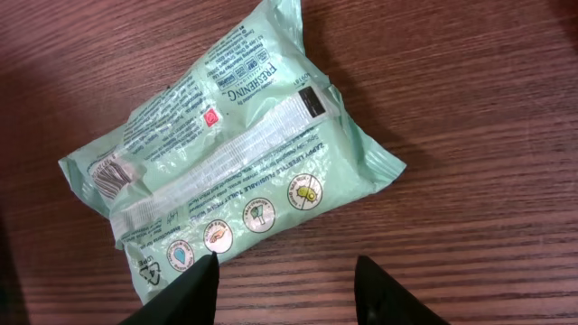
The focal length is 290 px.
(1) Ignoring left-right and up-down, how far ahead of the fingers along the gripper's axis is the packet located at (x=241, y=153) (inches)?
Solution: Roughly 1.1 inches
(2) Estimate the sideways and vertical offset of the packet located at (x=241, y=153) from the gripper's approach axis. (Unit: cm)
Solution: 1.6 centimeters to the left, 2.9 centimeters up
